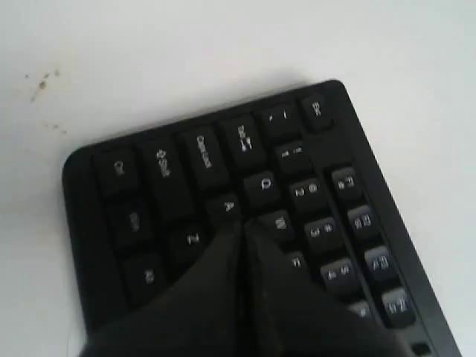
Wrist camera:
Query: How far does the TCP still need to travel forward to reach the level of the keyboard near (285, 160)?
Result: ~5.5 centimeters
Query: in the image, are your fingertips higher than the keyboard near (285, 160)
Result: no
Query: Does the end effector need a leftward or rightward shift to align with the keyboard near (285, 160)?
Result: right
